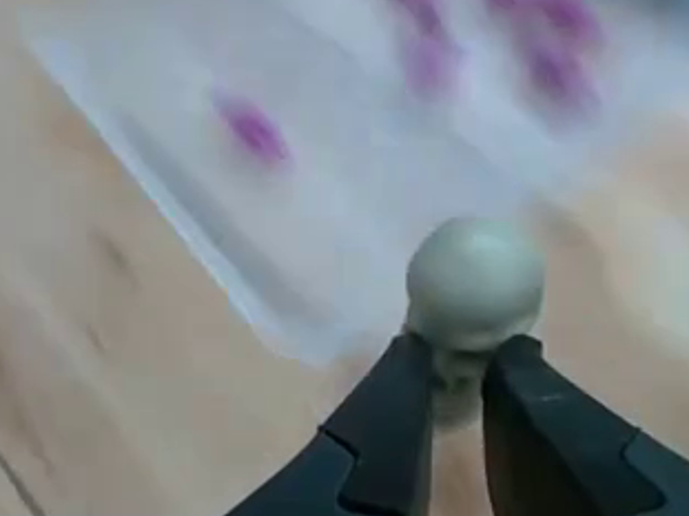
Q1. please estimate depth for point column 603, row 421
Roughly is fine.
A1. 0.08 m.

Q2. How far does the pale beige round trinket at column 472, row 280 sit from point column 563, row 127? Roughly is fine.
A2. 0.24 m.

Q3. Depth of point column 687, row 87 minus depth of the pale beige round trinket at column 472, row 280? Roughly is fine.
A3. 0.21 m.

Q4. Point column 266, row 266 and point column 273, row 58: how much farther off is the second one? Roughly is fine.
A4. 0.05 m.

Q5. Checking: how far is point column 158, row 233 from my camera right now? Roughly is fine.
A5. 0.33 m.

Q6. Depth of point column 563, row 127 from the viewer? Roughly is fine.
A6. 0.32 m.

